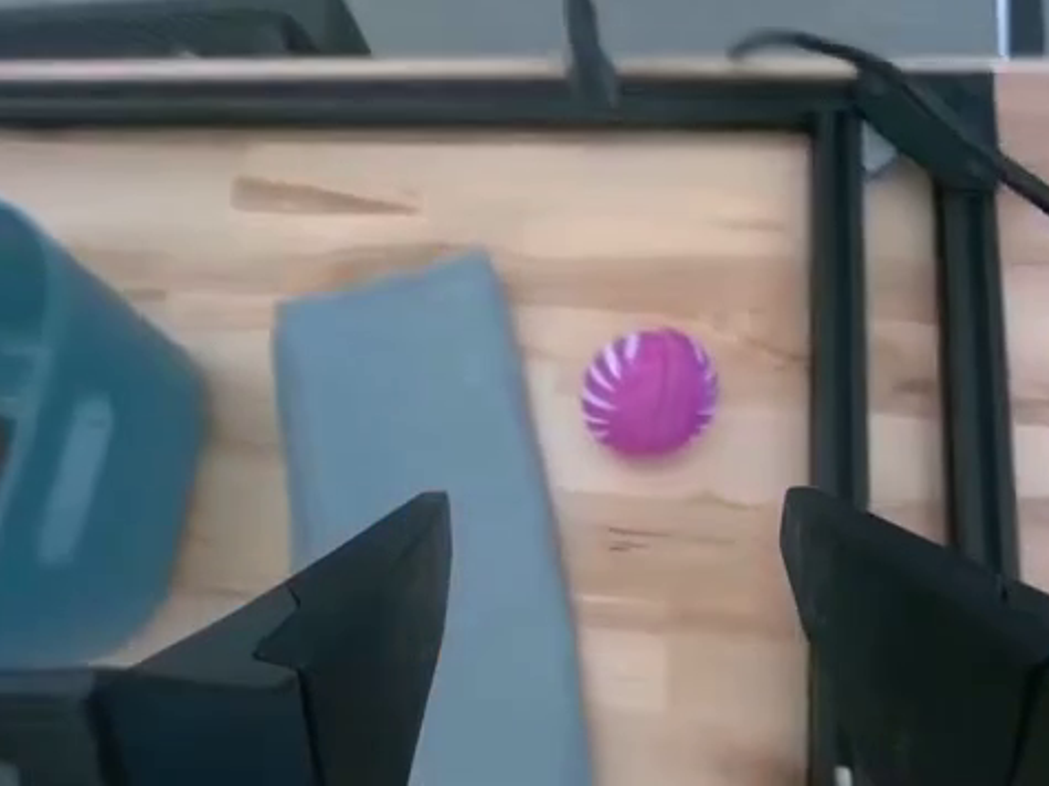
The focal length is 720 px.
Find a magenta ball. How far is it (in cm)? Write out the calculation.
Position in the image: (652, 380)
Endpoints: (581, 393), (716, 393)
Apparent span = 716 − 581 = 135 px
True span ≈ 5.3 cm
Depth = focal length × true span ÷ apparent span = 720 × 5.3 ÷ 135 = 28.3 cm
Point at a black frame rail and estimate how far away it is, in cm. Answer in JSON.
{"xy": [820, 109], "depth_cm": 33.2}
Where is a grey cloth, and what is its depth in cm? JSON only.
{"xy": [403, 402], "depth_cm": 31.2}
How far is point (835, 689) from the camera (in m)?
0.09
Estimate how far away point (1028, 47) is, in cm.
34.2
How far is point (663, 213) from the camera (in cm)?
34.5
